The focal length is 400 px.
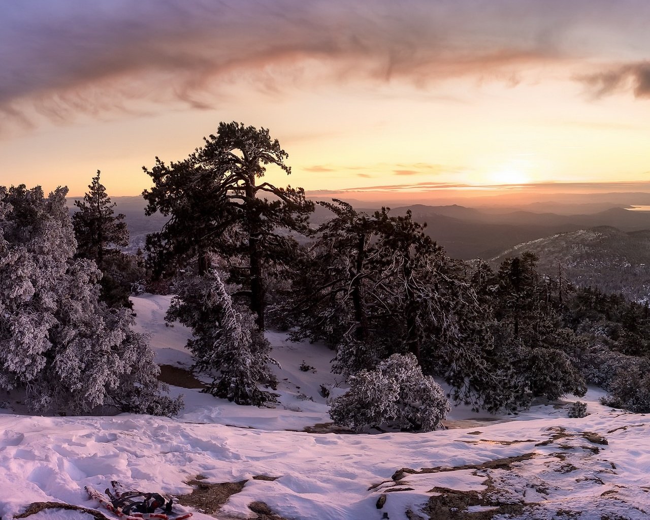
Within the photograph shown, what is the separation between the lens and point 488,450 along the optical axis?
896cm

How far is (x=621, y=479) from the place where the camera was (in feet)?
22.4

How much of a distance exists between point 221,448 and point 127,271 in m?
28.6

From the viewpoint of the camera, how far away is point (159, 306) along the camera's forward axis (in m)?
27.5

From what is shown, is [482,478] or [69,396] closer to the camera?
[482,478]

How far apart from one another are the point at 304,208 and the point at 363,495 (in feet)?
42.5

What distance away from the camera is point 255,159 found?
57.4 feet

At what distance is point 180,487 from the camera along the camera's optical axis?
6.63 meters

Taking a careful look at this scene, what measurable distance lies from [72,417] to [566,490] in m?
10.9

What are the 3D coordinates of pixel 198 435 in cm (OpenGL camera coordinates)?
(-289, -403, -919)

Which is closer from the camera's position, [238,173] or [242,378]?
[242,378]

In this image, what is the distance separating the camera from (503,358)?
19.2 metres

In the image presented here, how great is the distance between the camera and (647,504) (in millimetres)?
5676

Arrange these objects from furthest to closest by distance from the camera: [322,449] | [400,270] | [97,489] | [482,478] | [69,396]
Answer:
[400,270] → [69,396] → [322,449] → [482,478] → [97,489]

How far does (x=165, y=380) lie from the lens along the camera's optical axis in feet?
54.1

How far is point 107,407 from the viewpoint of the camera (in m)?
11.7

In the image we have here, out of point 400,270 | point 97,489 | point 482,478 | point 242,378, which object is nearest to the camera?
point 97,489

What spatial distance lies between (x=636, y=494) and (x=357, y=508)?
417 cm

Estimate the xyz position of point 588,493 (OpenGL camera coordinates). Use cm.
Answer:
(411, -364, -626)

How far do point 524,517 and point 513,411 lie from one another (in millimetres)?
12495

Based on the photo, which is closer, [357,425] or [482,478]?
[482,478]

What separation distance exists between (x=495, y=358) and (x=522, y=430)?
24.7ft

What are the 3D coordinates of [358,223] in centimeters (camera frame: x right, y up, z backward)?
(147, 160, -1745)
